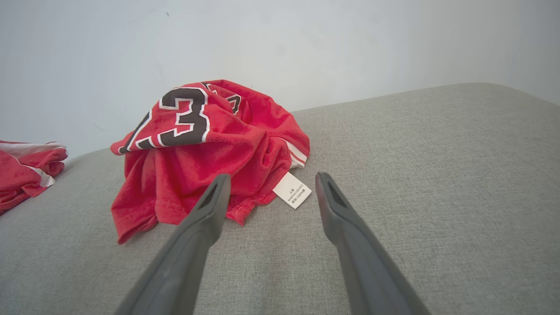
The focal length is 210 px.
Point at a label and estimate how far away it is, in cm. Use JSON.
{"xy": [292, 190], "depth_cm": 22.2}
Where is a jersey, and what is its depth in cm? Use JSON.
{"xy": [205, 145], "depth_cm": 19.0}
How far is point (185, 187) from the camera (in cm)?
19.3
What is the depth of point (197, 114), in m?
0.198
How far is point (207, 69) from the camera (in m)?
0.574
